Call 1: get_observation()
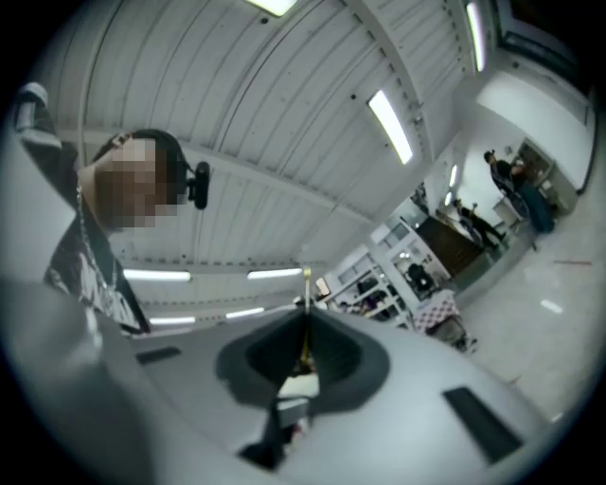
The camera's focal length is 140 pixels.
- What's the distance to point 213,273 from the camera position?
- About 7.3 feet.
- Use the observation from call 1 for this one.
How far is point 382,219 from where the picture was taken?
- About 10.7 feet.
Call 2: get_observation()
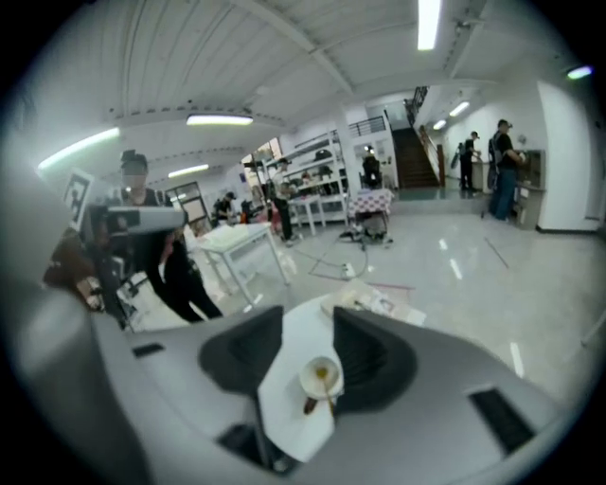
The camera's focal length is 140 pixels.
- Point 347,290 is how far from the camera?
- About 1.5 feet.
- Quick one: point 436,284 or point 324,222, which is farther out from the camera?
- Point 324,222.
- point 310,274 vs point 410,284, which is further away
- Point 310,274.
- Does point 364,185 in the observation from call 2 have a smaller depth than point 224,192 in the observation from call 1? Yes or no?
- No.
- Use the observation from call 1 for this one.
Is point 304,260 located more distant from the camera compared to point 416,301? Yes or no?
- Yes.
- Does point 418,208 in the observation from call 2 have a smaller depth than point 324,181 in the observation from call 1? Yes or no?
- No.
